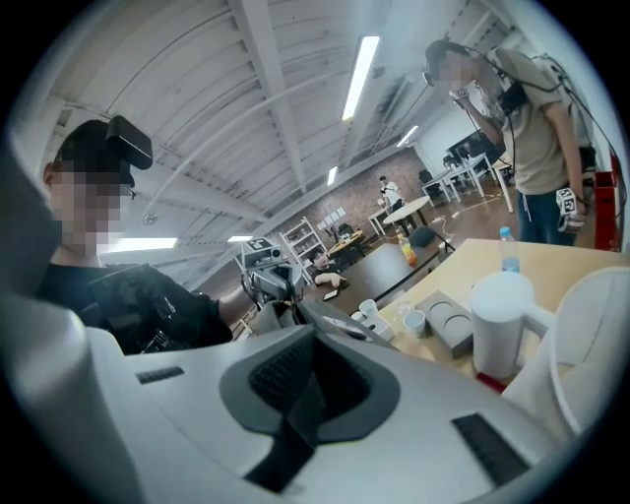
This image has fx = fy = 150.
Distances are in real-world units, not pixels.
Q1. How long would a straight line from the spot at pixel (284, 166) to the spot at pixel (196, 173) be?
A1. Close to 1.81 m.

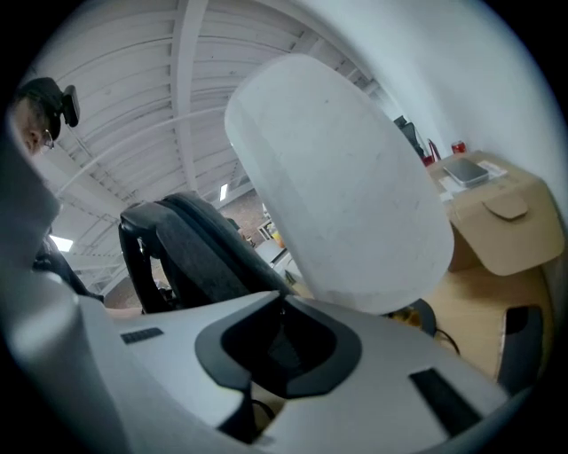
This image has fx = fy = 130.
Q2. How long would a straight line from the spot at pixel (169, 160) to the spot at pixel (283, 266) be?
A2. Close to 2.87 m.

